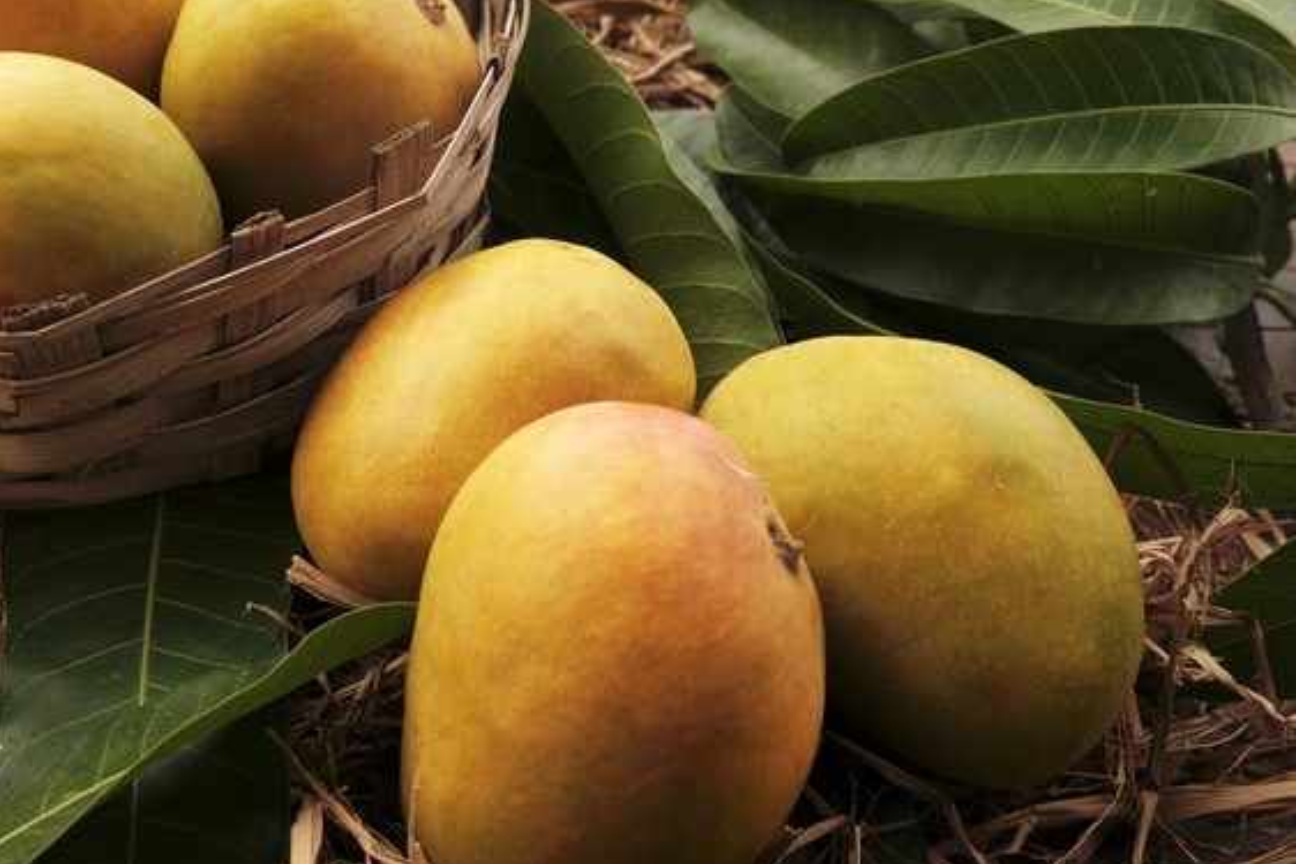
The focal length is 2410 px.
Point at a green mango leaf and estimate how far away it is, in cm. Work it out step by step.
Pixel: (1034, 243)
Endpoints: (771, 224), (1260, 256)
Size in pixels = √((1260 − 771)² + (256 − 224)²) = 490 px
Real size ≈ 13.0 cm
Depth = focal length × real size / size in pixels = 2410 × 13.0 / 490 = 63.9 cm
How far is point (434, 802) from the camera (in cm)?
48.2
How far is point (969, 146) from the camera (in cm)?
65.0
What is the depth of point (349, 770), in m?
0.53
